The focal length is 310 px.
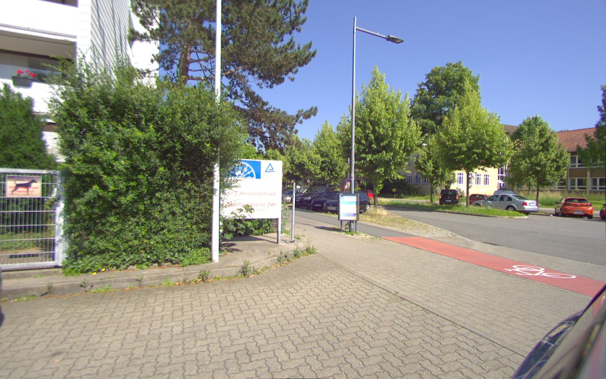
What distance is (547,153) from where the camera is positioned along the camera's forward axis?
23.8m

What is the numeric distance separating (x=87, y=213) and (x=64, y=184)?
1.75 ft

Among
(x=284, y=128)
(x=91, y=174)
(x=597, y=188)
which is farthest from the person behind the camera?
(x=597, y=188)

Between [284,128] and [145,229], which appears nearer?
[145,229]

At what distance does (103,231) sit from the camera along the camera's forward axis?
4.87 meters

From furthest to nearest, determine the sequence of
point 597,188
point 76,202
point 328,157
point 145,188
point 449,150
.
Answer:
point 597,188 → point 328,157 → point 449,150 → point 145,188 → point 76,202

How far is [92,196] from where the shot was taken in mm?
4354

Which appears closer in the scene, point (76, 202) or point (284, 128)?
point (76, 202)

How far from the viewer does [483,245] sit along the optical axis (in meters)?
9.73

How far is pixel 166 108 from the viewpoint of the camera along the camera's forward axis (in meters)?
4.80

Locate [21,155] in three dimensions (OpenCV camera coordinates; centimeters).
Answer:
(-522, -54, 590)

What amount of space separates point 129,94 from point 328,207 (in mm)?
15618

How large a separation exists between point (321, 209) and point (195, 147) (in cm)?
1741

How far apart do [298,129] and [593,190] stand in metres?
58.0

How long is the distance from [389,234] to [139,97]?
9.16m

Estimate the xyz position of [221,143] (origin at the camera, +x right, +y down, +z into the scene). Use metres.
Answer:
(-1.32, -0.68, 5.30)

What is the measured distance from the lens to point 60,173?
4.76 metres

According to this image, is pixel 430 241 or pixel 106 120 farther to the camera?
pixel 430 241

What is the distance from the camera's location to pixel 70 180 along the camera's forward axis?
15.1 ft

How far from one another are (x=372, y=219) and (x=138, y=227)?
1276cm

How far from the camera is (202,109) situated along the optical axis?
5106 mm

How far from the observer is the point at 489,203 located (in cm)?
2177

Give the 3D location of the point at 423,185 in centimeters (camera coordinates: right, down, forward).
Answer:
(2210, -12, 5549)
